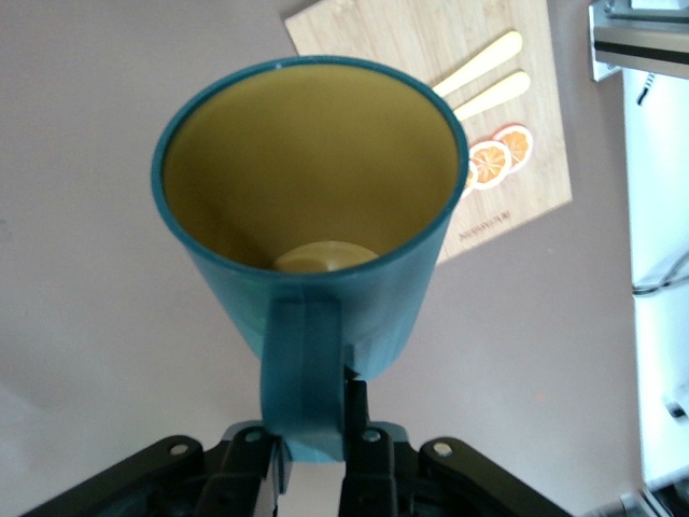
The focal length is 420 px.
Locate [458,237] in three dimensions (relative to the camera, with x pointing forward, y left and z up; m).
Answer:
(0.540, -0.143, 0.033)

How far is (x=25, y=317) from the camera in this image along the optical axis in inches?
19.38

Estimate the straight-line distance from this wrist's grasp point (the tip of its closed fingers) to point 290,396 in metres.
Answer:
0.078

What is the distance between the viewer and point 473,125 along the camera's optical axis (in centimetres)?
45.5

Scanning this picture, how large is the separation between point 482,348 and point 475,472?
61.6 centimetres

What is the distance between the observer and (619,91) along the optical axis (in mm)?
482

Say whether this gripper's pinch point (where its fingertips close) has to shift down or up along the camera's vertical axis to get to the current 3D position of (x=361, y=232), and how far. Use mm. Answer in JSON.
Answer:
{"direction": "up", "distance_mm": 76}

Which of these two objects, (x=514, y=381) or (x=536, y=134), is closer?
(x=536, y=134)

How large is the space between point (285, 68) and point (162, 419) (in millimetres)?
638

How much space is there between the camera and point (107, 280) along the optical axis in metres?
0.488

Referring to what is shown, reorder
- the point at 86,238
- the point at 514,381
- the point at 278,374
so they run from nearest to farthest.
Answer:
the point at 278,374 < the point at 86,238 < the point at 514,381

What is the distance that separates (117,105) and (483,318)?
548 mm

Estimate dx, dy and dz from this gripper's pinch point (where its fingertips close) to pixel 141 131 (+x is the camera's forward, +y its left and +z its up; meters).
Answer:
(0.246, 0.194, 0.192)

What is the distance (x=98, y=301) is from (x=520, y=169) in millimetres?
533

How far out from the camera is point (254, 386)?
62.8 cm

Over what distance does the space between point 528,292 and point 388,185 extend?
548 mm

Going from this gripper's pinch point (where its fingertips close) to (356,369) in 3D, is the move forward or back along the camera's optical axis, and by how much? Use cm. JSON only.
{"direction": "back", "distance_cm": 2.3}

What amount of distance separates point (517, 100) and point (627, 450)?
0.944 m

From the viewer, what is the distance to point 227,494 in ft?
0.290

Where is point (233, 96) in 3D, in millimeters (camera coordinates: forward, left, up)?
(128, 35, 51)

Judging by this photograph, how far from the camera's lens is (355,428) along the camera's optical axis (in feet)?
0.408

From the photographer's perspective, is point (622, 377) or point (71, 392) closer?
point (71, 392)

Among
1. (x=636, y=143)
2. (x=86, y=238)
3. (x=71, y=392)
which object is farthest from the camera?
(x=71, y=392)

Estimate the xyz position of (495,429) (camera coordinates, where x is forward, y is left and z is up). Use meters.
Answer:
(0.817, -0.291, -0.327)

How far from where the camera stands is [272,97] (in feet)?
0.437

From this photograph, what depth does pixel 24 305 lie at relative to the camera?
1.586ft

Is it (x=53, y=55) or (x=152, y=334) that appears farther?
(x=152, y=334)
